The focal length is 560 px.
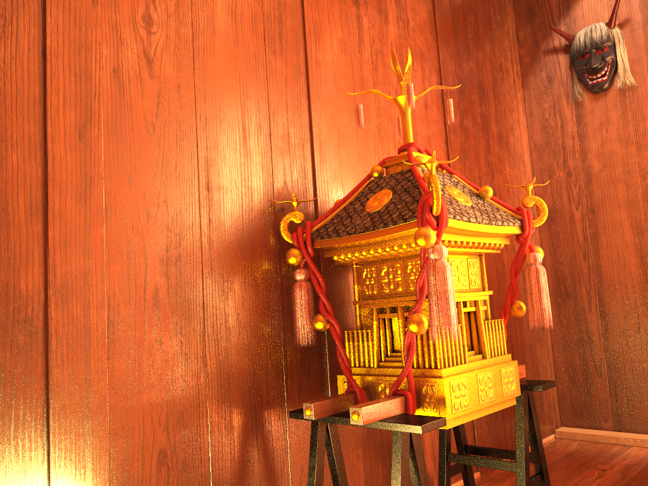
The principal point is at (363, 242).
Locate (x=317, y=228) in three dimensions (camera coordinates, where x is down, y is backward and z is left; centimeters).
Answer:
(-4, -168, 14)

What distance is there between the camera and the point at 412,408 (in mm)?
1403

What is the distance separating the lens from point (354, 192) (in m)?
1.71

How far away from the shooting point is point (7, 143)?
1.20 metres

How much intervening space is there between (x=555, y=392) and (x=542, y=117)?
1.46 metres

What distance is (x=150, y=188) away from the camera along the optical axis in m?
1.42

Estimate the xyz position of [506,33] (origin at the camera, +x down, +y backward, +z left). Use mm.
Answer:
(-1148, -3060, -785)

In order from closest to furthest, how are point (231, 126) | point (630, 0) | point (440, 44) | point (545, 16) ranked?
point (231, 126) < point (440, 44) < point (630, 0) < point (545, 16)

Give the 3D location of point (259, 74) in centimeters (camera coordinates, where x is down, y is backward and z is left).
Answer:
(-52, -174, 32)

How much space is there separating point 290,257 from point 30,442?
77 cm

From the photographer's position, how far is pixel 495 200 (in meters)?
1.71

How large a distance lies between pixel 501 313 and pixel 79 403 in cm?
118

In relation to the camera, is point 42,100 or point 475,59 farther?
point 475,59

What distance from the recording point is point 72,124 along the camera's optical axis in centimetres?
129

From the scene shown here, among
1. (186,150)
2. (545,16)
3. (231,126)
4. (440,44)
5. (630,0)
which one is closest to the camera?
(186,150)

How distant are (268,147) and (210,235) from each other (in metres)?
0.36

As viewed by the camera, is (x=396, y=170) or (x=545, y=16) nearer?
(x=396, y=170)

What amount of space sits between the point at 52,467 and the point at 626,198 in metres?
2.57

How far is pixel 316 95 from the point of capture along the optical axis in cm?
190

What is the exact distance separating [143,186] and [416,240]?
2.29 ft

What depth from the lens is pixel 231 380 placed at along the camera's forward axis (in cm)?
152

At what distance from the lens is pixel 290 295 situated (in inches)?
67.2
